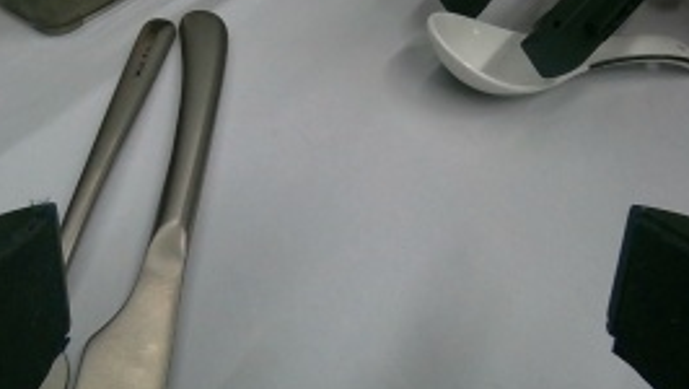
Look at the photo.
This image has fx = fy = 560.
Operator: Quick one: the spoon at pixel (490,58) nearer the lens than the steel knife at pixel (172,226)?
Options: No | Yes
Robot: No
